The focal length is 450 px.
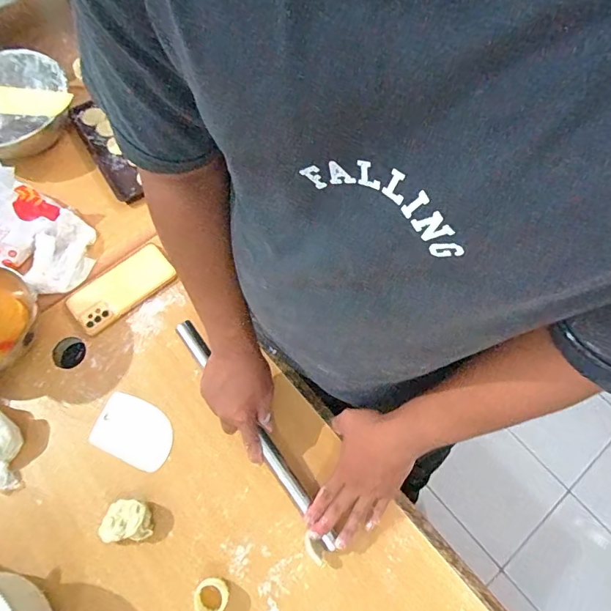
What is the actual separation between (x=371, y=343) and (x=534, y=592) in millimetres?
1222

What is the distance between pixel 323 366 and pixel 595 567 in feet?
4.154

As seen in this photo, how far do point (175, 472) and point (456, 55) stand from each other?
1.980 feet

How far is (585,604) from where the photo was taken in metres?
1.200

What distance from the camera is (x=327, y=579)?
57.1 cm

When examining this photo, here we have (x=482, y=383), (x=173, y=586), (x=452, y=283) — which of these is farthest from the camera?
(x=173, y=586)

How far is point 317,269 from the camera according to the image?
1.023 ft

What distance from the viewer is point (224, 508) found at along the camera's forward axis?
0.601m

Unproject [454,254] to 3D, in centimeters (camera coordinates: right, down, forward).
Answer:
(7.6, -2.6, 23.0)

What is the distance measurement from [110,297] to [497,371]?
568 millimetres

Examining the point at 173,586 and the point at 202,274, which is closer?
the point at 202,274

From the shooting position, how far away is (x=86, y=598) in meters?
0.567

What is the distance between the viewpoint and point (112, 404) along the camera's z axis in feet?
2.121

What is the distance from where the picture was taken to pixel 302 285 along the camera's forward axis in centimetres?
34.0

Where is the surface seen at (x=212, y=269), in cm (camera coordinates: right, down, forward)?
(-9.9, -3.8, 48.0)

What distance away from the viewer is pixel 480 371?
15.66 inches

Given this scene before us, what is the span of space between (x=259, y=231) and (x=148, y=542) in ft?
1.558

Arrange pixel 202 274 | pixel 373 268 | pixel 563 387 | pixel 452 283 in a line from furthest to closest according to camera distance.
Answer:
pixel 202 274
pixel 563 387
pixel 373 268
pixel 452 283

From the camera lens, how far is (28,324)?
0.659m

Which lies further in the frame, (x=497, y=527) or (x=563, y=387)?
(x=497, y=527)

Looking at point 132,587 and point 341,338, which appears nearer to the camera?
point 341,338

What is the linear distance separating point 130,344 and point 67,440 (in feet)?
0.514

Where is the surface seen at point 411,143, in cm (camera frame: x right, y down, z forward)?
(4.7, -7.2, 20.1)
